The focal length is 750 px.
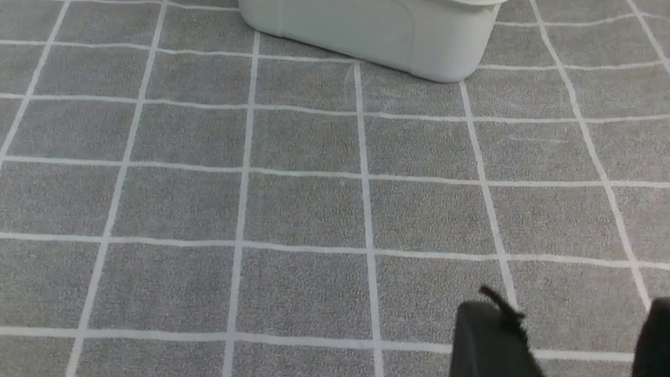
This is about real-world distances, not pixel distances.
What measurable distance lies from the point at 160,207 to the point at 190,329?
0.177 ft

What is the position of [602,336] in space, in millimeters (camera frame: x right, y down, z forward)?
(85, 47, 251)

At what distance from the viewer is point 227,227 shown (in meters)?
0.270

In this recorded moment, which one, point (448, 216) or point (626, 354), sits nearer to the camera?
point (626, 354)

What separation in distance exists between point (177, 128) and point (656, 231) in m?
0.185

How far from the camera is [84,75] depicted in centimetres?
32.4

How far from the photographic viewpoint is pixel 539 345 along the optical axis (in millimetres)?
246

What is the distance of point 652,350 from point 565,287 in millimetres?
150

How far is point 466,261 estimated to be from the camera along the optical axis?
0.269m

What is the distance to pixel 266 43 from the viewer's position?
35.3 centimetres

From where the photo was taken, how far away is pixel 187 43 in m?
0.349

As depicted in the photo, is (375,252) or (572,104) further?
(572,104)

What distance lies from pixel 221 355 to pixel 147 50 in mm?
167

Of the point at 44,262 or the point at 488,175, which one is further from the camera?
the point at 488,175

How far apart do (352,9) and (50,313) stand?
0.591 ft

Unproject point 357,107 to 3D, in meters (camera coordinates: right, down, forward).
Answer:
(0.010, -0.035, 0.324)

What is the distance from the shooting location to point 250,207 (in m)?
0.277

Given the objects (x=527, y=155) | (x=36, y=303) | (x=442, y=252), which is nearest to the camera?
(x=36, y=303)

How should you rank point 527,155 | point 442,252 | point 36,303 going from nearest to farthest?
1. point 36,303
2. point 442,252
3. point 527,155

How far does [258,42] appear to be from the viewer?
13.95 inches

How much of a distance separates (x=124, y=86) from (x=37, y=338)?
5.07 inches

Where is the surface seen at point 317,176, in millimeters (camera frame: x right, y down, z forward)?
(-7, -5, 292)

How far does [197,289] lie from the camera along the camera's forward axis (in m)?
0.250
